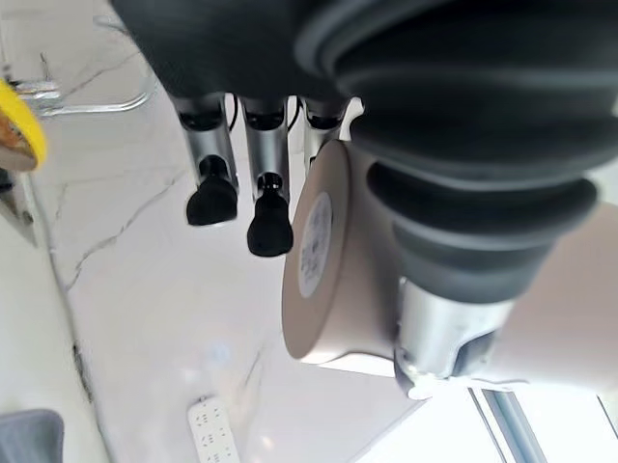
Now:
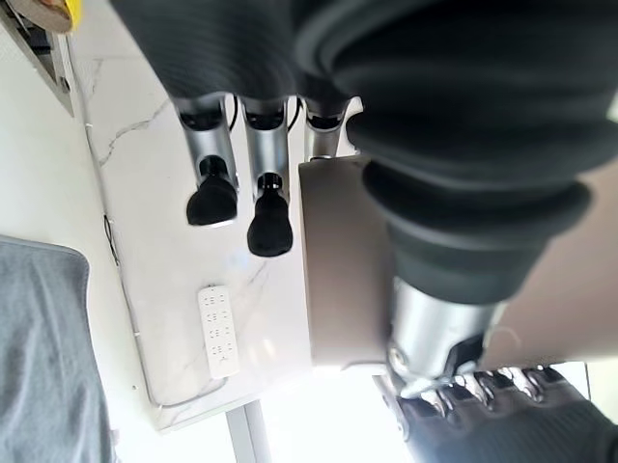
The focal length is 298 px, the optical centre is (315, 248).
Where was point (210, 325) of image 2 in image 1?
[208, 451]
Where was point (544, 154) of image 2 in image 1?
on the gripper
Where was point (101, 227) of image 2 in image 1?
[70, 362]
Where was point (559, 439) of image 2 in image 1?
out of view
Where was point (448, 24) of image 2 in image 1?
on the gripper
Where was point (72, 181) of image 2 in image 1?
[38, 316]
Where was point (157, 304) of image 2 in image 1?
[141, 438]
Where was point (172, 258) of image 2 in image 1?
[154, 378]
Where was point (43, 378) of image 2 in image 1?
out of view
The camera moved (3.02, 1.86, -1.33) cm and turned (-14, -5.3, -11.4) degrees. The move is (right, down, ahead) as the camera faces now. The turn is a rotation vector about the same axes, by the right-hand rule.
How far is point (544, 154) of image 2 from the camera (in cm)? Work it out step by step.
Match in image 1: it moves with the camera, so can't triangulate
Estimated depth: about 5.2 cm
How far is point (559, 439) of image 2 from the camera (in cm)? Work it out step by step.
Match in image 1: out of view, so can't triangulate
Estimated depth: about 9.7 cm
